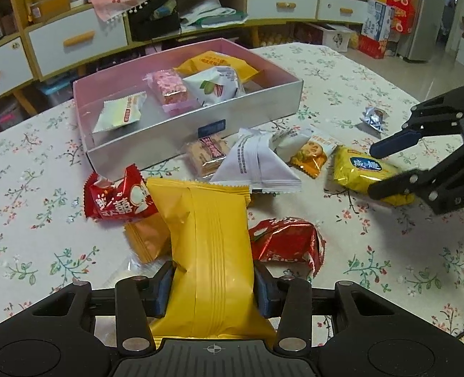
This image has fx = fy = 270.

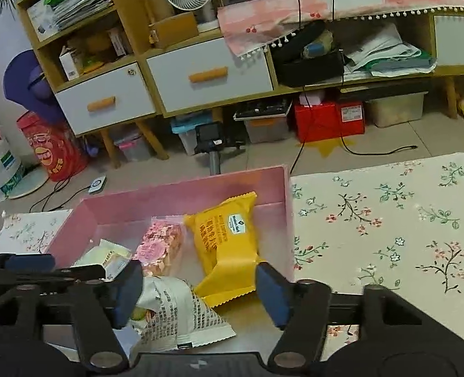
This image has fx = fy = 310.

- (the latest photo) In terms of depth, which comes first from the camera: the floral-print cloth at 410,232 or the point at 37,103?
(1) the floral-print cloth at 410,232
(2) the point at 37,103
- 1
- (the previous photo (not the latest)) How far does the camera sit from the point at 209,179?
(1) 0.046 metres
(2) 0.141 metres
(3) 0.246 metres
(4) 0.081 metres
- 3
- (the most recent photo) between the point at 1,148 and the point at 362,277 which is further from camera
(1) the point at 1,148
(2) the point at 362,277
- 1
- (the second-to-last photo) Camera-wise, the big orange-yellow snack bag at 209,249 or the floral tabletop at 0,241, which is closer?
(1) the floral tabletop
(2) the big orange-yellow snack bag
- 2
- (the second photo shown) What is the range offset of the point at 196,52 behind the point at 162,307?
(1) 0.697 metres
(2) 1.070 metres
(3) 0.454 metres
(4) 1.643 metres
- 1
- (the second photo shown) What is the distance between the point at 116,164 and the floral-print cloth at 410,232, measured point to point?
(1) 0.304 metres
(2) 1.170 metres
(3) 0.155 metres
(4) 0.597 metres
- 2
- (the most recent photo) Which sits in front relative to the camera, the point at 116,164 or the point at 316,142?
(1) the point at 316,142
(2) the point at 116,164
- 1
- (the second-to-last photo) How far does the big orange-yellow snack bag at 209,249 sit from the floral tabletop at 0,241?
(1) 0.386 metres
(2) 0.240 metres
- 2
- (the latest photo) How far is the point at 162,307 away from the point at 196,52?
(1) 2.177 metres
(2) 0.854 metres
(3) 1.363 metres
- 2
